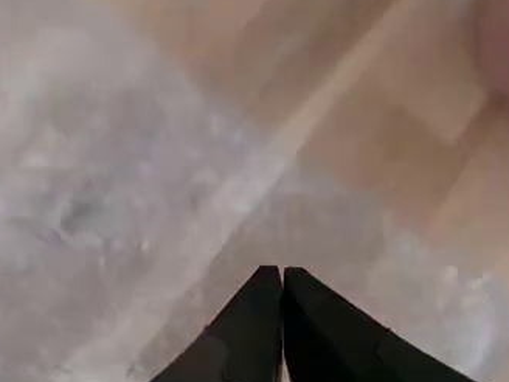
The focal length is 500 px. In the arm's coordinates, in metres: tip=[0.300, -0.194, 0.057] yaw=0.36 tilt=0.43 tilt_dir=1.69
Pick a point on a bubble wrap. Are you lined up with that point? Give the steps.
Bubble wrap: pixel (205, 213)
Going straight down, the gripper lands at: (245, 269)
Error right in the image: about -0.015 m
Error up in the image: about 0.021 m
Image right, in the arm's axes = (cos(yaw), sin(yaw)) = (cos(0.36), sin(0.36)) = (0.936, 0.352)
Image up, in the arm's axes = (-sin(yaw), cos(yaw)) = (-0.352, 0.936)
Move = error right * image right + error up * image up = -0.015 * (0.936, 0.352) + 0.021 * (-0.352, 0.936) = (-0.021, 0.014) m
Target = tip + move = (0.300, -0.194) + (-0.021, 0.014) = (0.279, -0.180) m
Distance to move = sqrt((-0.021)^2 + 0.014^2) = 0.025 m
Lined up (within 0.02 m)? 0.025 >= 0.02, so no
